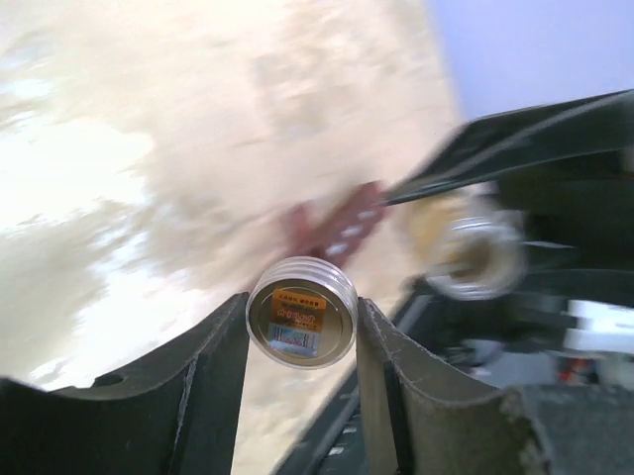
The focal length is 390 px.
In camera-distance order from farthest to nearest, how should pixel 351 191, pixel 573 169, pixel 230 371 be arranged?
pixel 351 191 → pixel 573 169 → pixel 230 371

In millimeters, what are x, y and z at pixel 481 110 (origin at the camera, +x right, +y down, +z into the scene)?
(268, -220, 648)

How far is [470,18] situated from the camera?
59.1 centimetres

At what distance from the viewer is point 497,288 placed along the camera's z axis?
0.564 ft

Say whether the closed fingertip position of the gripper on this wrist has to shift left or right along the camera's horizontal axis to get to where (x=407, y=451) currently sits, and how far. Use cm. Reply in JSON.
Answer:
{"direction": "right", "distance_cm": 2.2}

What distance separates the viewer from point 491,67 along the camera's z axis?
0.609 metres

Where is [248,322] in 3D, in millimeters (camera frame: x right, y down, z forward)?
(-26, 28, 134)

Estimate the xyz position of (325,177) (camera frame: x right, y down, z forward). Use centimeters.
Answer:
(0.2, -6.1, 37.7)

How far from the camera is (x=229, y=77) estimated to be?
1.007ft

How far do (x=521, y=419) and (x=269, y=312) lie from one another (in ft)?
0.346

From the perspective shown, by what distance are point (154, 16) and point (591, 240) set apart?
1.014 ft

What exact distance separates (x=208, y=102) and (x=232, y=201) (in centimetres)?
7.7

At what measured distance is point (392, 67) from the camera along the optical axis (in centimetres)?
48.4

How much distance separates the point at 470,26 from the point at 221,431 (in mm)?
679

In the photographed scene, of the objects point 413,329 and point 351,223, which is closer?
point 351,223

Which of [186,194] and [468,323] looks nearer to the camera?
[186,194]

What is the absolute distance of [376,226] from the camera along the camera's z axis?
392 millimetres

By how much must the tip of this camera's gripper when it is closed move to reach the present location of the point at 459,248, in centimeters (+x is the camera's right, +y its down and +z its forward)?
(6.7, -2.1, 1.8)

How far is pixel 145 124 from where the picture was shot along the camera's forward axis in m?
0.255

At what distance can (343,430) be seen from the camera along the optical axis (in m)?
0.364

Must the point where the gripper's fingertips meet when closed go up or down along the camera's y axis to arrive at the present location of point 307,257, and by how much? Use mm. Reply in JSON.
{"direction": "up", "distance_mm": 18}

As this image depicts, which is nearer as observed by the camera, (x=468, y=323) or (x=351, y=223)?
(x=351, y=223)

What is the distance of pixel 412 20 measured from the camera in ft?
1.753

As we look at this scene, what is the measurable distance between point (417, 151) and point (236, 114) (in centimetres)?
28.1

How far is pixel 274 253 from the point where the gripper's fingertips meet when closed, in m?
0.180

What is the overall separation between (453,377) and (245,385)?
249mm

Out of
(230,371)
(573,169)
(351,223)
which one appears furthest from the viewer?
(351,223)
